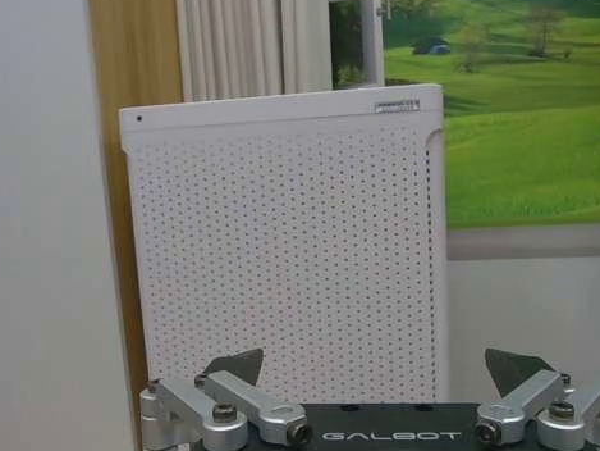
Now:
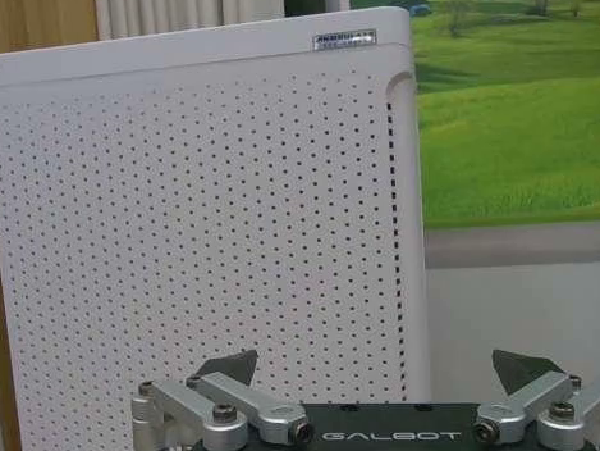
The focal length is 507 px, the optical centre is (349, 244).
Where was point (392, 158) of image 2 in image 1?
[428, 188]
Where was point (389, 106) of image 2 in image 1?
[427, 153]
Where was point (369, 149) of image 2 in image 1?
[412, 182]
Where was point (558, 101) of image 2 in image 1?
[551, 127]
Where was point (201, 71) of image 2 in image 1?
[293, 124]
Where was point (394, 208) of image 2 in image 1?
[429, 223]
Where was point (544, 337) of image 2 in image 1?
[536, 317]
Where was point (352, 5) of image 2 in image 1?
[385, 47]
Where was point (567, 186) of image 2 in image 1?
[557, 195]
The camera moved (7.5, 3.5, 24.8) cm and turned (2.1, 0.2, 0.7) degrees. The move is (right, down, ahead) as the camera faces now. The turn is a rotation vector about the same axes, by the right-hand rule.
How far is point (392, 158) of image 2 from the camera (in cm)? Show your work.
Same point in image 1: (428, 188)
Lens distortion: small
Without the rotation = (428, 188) rotated by (-2.1, -0.2, -0.7) degrees = (425, 206)
Disparity in y = 206 - 158 = 48 px
Pixels from centre = 206 - 244 = -38 px
Depth = (focal length * move down - pixels from centre * move ahead) / disparity = (507 * 3.5 - (-38) * 24.8) / 48 = (1774.5 - (-942.4)) / 48 = 2716.9 / 48 = 56.6 cm
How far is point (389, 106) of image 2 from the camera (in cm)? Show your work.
Same point in image 1: (427, 153)
Lens distortion: small
Without the rotation = (427, 153) rotated by (-2.1, -0.2, -0.7) degrees = (424, 171)
Disparity in y = 171 - 106 = 65 px
Pixels from centre = 171 - 244 = -73 px
Depth = (focal length * move down - pixels from centre * move ahead) / disparity = (507 * 3.5 - (-73) * 24.8) / 65 = (1774.5 - (-1810.4)) / 65 = 3584.9 / 65 = 55.2 cm
